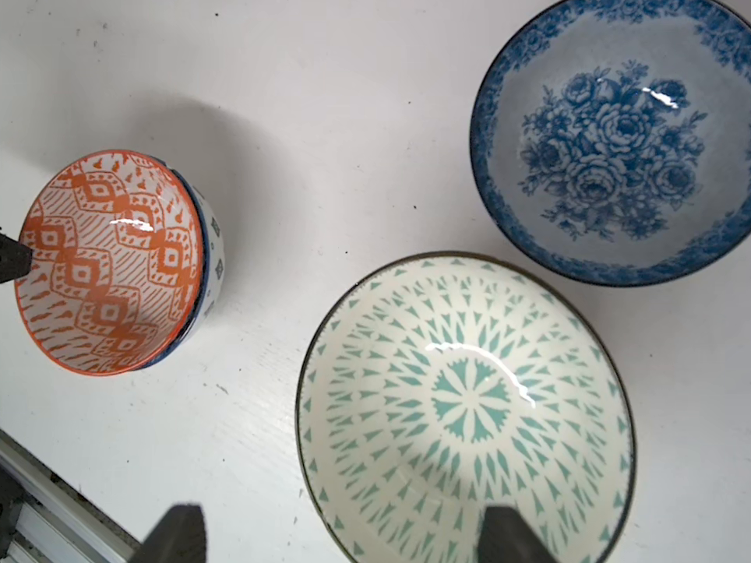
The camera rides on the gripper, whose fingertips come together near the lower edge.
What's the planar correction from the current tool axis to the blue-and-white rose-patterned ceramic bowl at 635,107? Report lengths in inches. The in-plane displacement from the gripper axis to the blue-and-white rose-patterned ceramic bowl at 635,107 amounts to 5.7 in right and 1.1 in up.
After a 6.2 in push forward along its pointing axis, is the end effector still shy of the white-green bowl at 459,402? no
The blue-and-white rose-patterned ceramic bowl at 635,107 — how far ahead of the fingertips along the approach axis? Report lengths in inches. The blue-and-white rose-patterned ceramic bowl at 635,107: 7.4 in.
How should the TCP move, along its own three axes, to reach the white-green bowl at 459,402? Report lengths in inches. The TCP reaches the white-green bowl at 459,402 after a tool-frame translation of 2.2 in right, 3.0 in down and 4.4 in forward.
